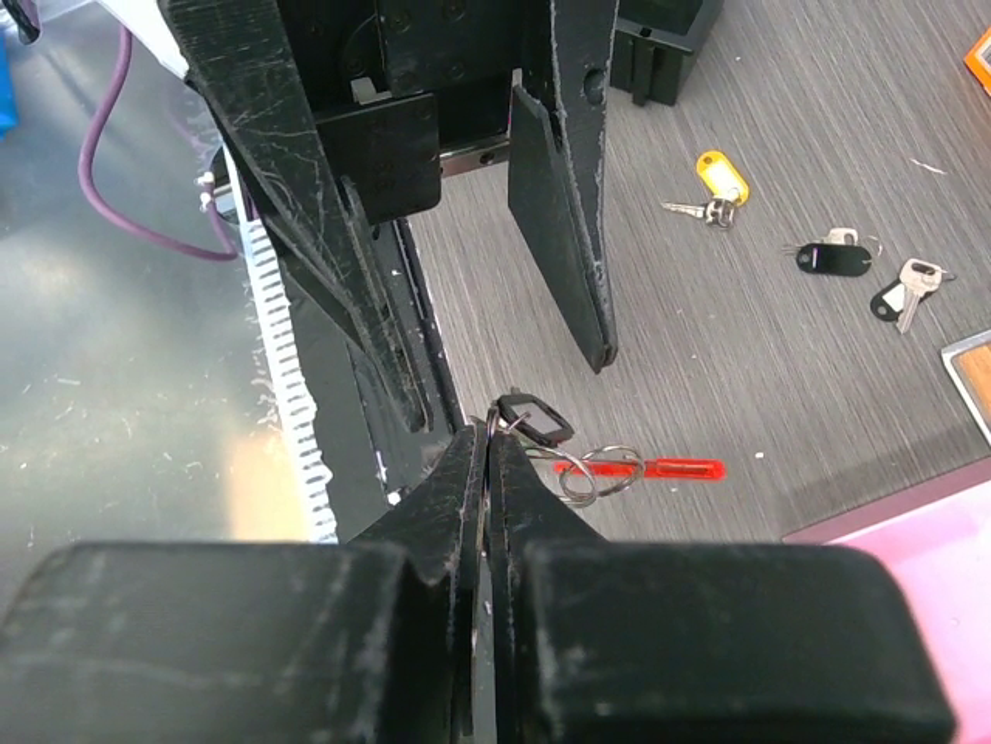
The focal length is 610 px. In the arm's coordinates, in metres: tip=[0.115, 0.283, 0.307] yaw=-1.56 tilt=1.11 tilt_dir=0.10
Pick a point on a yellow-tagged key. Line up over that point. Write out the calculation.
Yellow-tagged key: at (713, 174)
Spot straight below the gripper: (566, 490)
Gap right in the image ≈ 0.115 m
Gap up in the image ≈ 0.230 m
Image right, in the arm's axes = (cos(yaw), sin(yaw)) = (cos(-1.56), sin(-1.56)) = (0.011, -1.000)
Image up, in the arm's axes = (-sin(yaw), cos(yaw)) = (1.000, 0.011)
Move = gap right × image right + gap up × image up = 0.115 × (0.011, -1.000) + 0.230 × (1.000, 0.011) = (0.231, -0.112) m
Target = tip + move = (0.115, 0.283) + (0.231, -0.112) = (0.346, 0.171) m
Distance to move = √(0.231² + (-0.112)²) = 0.257 m
Already lined up (within 0.02 m)? 0.257 ≥ 0.02, so no
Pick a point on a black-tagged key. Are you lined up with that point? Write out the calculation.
Black-tagged key: at (836, 256)
Spot straight below the gripper: (566, 490)
Gap right in the image ≈ 0.194 m
Gap up in the image ≈ 0.159 m
Image right, in the arm's axes = (cos(yaw), sin(yaw)) = (cos(-1.56), sin(-1.56)) = (0.011, -1.000)
Image up, in the arm's axes = (-sin(yaw), cos(yaw)) = (1.000, 0.011)
Move = gap right × image right + gap up × image up = 0.194 × (0.011, -1.000) + 0.159 × (1.000, 0.011) = (0.161, -0.192) m
Target = tip + move = (0.115, 0.283) + (0.161, -0.192) = (0.276, 0.091) m
Distance to move = √(0.161² + (-0.192)²) = 0.251 m
Lined up (within 0.02 m)? 0.251 ≥ 0.02, so no
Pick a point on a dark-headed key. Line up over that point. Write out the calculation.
Dark-headed key: at (906, 295)
Spot straight below the gripper: (566, 490)
Gap right in the image ≈ 0.235 m
Gap up in the image ≈ 0.128 m
Image right, in the arm's axes = (cos(yaw), sin(yaw)) = (cos(-1.56), sin(-1.56)) = (0.011, -1.000)
Image up, in the arm's axes = (-sin(yaw), cos(yaw)) = (1.000, 0.011)
Move = gap right × image right + gap up × image up = 0.235 × (0.011, -1.000) + 0.128 × (1.000, 0.011) = (0.131, -0.234) m
Target = tip + move = (0.115, 0.283) + (0.131, -0.234) = (0.246, 0.049) m
Distance to move = √(0.131² + (-0.234)²) = 0.268 m
Already lined up (within 0.02 m)? 0.268 ≥ 0.02, so no
